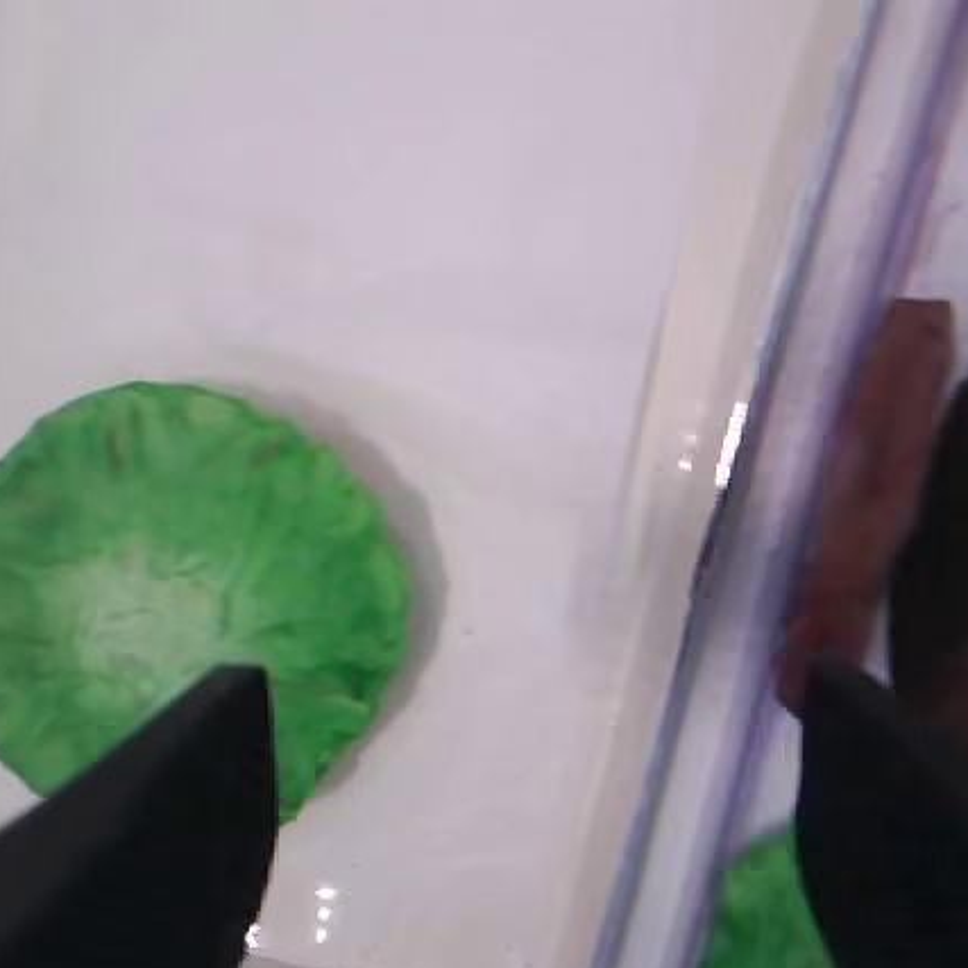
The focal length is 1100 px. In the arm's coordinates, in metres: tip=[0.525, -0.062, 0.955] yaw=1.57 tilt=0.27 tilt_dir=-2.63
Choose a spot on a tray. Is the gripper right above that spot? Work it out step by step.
Tray: pixel (495, 270)
Spot straight below the gripper: (619, 514)
Offset right in the picture: about -0.034 m
Offset up in the picture: about 0.063 m
Picture right, in the arm's axes = (cos(yaw), sin(yaw)) = (cos(1.57), sin(1.57)) = (0.001, 1.000)
Picture up, in the arm's axes = (-sin(yaw), cos(yaw)) = (-1.000, 0.001)
Move = offset right * picture right + offset up * picture up = -0.034 * (0.001, 1.000) + 0.063 * (-1.000, 0.001) = (-0.063, -0.034) m
New position = tip + move = (0.525, -0.062) + (-0.063, -0.034) = (0.462, -0.096) m
Length of the move = sqrt((-0.063)^2 + (-0.034)^2) = 0.072 m
Lined up (within 0.02 m)? 0.072 >= 0.02, so no
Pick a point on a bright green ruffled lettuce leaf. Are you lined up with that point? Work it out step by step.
Bright green ruffled lettuce leaf: pixel (162, 533)
Spot straight below the gripper: (619, 514)
Offset right in the picture: about -0.115 m
Offset up in the picture: about -0.005 m
Picture right, in the arm's axes = (cos(yaw), sin(yaw)) = (cos(1.57), sin(1.57)) = (0.001, 1.000)
Picture up, in the arm's axes = (-sin(yaw), cos(yaw)) = (-1.000, 0.001)
Move = offset right * picture right + offset up * picture up = -0.115 * (0.001, 1.000) + (-0.005) * (-1.000, 0.001) = (0.005, -0.115) m
New position = tip + move = (0.525, -0.062) + (0.005, -0.115) = (0.530, -0.177) m
Length of the move = sqrt(0.005^2 + (-0.115)^2) = 0.115 m
Lined up (within 0.02 m)? 0.115 >= 0.02, so no
